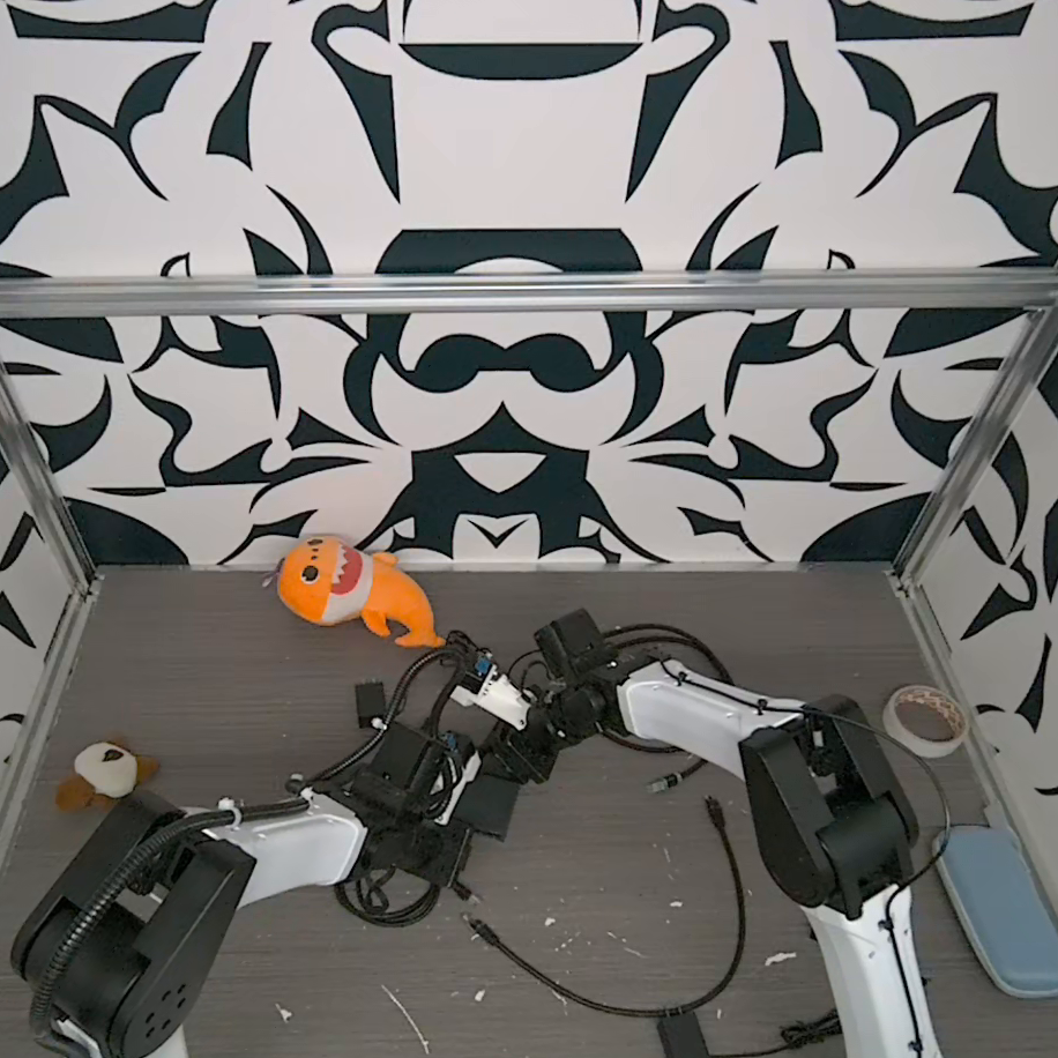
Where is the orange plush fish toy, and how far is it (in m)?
(320, 580), 1.109 m
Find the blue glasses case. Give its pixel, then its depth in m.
(1003, 913), 0.899 m
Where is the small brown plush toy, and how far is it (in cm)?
(104, 769), 99.8 cm
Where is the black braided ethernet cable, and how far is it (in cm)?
(736, 924), 91.6 cm
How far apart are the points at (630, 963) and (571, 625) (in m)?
0.350
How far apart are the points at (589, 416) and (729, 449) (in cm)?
19.8
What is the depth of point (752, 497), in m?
1.222
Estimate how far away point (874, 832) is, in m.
0.605
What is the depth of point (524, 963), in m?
0.885
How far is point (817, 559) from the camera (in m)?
1.295
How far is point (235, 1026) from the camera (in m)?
0.828
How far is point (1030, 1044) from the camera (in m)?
0.846
